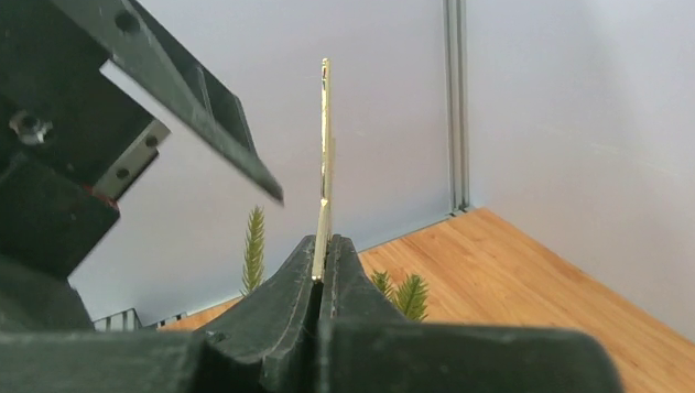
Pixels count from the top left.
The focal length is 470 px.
[request] Between the surface at (83,137) and the surface at (318,251), which is further from where the shot was taken?
[reply] the surface at (83,137)
[request] Who's farther from the camera here, the surface at (431,246) or the surface at (185,39)?
[reply] the surface at (431,246)
[request] Which is the more faraway one, the surface at (327,259) or the surface at (215,53)?
[reply] the surface at (215,53)
[request] What's the camera depth reading for the surface at (39,228)?
[reply] 19.9 centimeters
